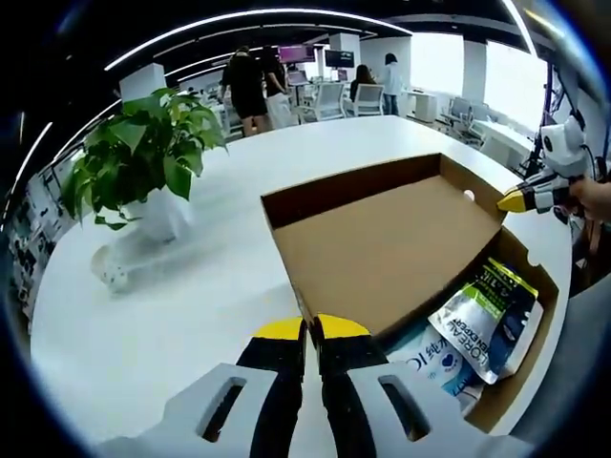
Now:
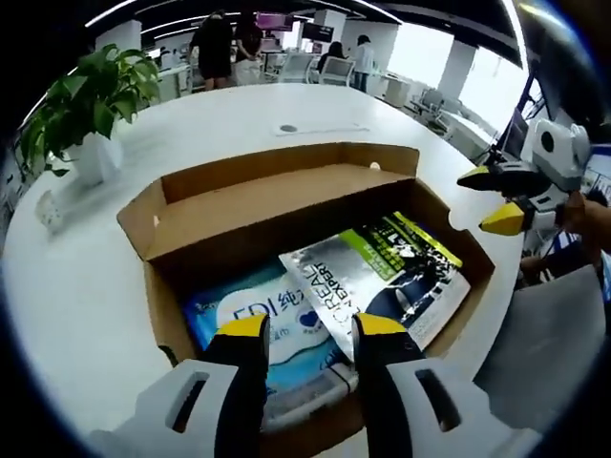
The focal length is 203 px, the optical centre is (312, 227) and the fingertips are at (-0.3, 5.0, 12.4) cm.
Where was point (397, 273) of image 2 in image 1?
[502, 312]
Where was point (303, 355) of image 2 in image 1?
[444, 387]
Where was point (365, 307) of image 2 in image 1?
[488, 343]
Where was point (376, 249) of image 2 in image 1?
[486, 296]
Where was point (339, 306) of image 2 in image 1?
[474, 346]
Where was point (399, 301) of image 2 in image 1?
[506, 333]
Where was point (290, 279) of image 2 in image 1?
[431, 333]
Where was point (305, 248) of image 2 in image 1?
[443, 307]
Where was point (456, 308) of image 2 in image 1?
[536, 329]
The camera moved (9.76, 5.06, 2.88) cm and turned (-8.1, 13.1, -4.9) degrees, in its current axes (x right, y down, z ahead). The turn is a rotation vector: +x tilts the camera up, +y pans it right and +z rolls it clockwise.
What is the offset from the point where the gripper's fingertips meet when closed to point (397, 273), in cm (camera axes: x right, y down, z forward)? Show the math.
Same point in image 1: (502, 312)
Lens distortion: too large to triangulate
Depth by eye: about 17.0 cm
Right of the camera: about 7.8 cm
Down from the camera: about 4.2 cm
From the fingertips = (right, down, depth) - fingertips = (7.8, 4.2, 17.0) - (-0.3, 5.0, 12.4) = (8.1, -0.8, 4.6) cm
If I closed now, would that point be between the fingertips? no
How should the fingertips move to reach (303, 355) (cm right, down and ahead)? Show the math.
Same point in image 1: (444, 387)
Lens distortion: too large to triangulate
Depth by eye: about 14.7 cm
Right of the camera: about -0.8 cm
Down from the camera: about 10.9 cm
From the fingertips = (right, down, depth) - fingertips = (-0.8, 10.9, 14.7) - (-0.3, 5.0, 12.4) = (-0.5, 5.9, 2.3) cm
If I closed now, would that point be between the fingertips? no
